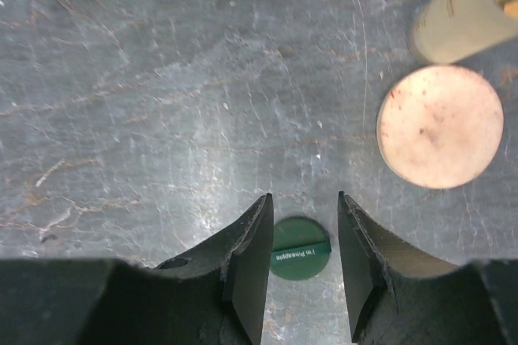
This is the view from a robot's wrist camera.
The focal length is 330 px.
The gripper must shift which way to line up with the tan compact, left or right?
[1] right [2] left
[1] right

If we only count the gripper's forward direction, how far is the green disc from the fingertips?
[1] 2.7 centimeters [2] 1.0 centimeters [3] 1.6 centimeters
[1] 2.7 centimeters

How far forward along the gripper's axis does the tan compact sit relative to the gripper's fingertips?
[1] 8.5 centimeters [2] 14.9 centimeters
[1] 8.5 centimeters

